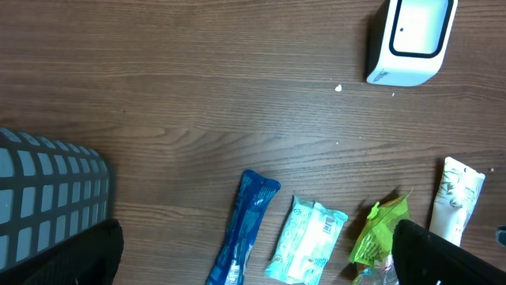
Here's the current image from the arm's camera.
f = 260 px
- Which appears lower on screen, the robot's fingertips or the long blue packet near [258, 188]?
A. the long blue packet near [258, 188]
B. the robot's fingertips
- B
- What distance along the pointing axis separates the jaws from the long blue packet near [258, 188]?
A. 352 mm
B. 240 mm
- B
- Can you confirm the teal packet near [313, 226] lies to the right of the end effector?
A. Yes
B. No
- A
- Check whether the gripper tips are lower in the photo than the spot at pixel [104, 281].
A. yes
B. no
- B
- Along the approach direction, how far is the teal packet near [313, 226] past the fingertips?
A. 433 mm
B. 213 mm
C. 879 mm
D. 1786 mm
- B
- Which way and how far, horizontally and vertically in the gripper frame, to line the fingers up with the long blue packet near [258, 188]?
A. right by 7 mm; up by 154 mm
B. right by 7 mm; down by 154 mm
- B
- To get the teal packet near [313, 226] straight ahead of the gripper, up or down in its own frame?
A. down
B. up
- A
